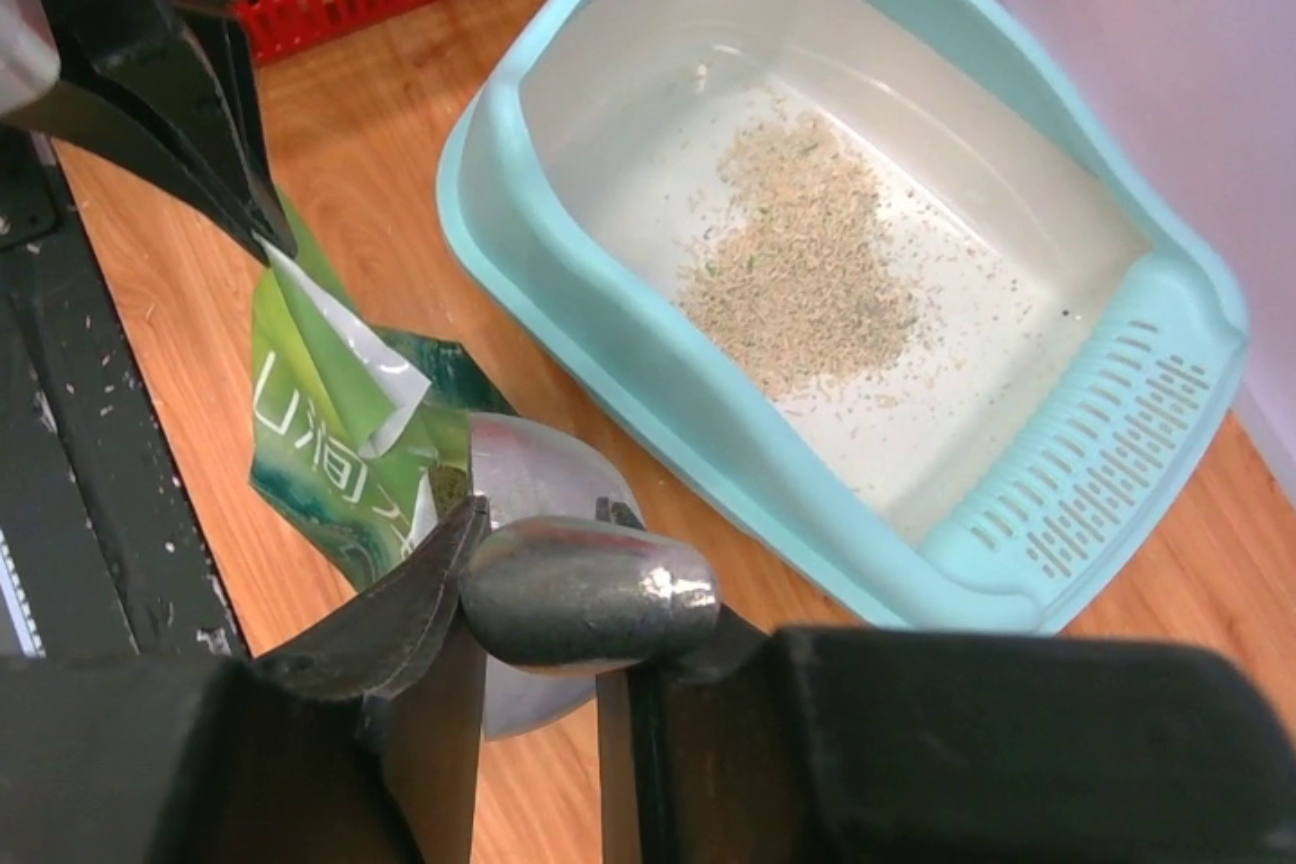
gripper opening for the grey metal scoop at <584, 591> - 1.8 centimetres
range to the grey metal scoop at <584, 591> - 8.5 centimetres
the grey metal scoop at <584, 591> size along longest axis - 3.0 centimetres
